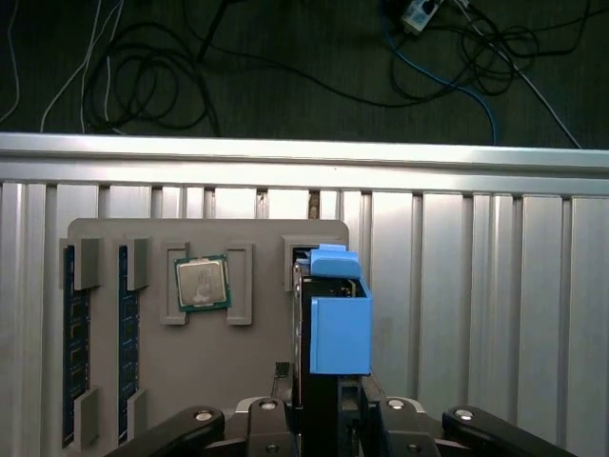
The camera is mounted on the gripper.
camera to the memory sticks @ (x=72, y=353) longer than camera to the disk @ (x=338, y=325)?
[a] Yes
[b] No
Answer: [a]
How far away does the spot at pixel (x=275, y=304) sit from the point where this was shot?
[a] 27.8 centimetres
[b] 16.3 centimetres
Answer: [a]
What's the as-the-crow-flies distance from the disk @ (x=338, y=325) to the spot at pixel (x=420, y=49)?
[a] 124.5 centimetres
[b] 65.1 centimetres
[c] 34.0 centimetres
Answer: [a]
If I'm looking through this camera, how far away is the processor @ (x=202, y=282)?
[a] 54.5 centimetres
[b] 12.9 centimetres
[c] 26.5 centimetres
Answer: [c]
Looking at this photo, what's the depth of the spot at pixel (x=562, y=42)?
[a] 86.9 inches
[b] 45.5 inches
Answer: [b]
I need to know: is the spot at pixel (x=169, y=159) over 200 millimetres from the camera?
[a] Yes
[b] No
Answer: [a]
